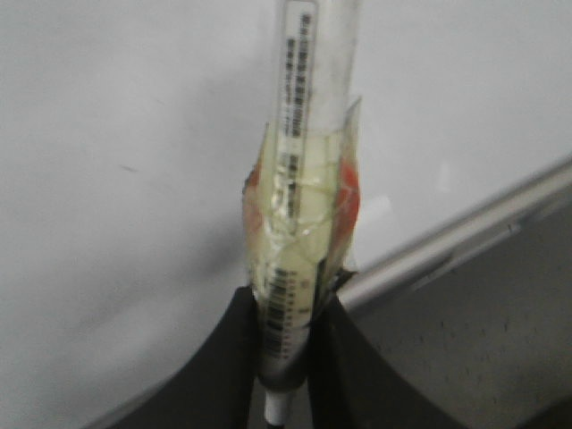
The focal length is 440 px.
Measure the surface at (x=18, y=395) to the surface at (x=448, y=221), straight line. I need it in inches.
They're about 8.0 in apart.

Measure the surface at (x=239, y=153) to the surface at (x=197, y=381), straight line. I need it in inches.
They're about 3.9 in apart.

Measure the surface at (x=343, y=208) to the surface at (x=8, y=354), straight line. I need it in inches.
They're about 6.1 in apart.

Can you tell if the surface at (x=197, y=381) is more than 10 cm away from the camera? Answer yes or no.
No.

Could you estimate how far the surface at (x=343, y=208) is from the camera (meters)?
Approximately 0.096 m.

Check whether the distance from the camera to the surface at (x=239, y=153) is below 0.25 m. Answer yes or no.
Yes.

